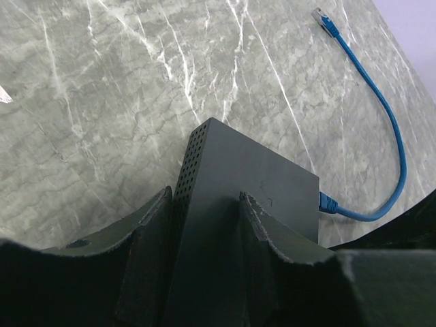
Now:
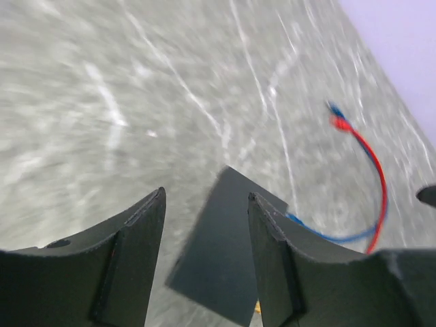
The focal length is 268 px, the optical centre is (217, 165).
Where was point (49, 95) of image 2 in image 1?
out of view
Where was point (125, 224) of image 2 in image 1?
on the gripper
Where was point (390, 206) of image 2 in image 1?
[402, 149]
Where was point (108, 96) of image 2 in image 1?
out of view
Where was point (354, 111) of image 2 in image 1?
[342, 24]
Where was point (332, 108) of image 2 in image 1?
[321, 18]
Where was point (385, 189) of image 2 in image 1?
[393, 127]
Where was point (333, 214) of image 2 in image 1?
[360, 181]
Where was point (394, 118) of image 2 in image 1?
[377, 33]
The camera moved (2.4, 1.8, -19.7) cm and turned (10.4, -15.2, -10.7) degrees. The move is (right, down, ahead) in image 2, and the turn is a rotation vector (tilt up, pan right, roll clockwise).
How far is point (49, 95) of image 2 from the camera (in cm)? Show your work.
Same point in image 1: out of view, so can't triangulate
Estimated depth ≈ 31.5 cm
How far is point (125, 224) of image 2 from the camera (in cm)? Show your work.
Same point in image 1: it moves with the camera, so can't triangulate
Estimated depth ≈ 9.4 cm
